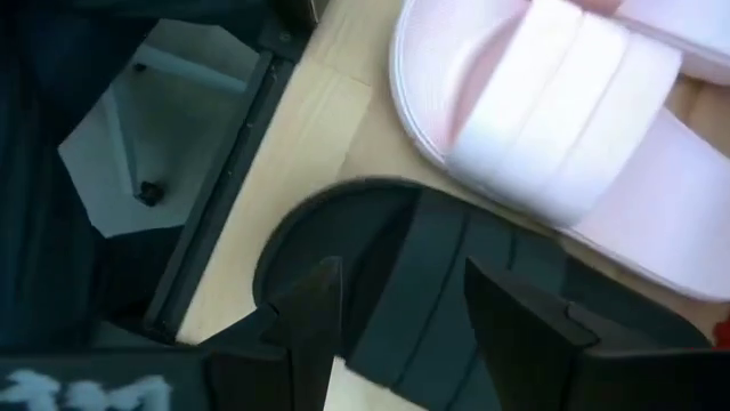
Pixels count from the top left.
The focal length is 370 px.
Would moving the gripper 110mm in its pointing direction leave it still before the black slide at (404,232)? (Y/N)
N
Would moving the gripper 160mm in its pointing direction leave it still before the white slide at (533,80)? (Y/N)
N
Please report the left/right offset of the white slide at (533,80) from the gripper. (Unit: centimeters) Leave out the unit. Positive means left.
-6.3
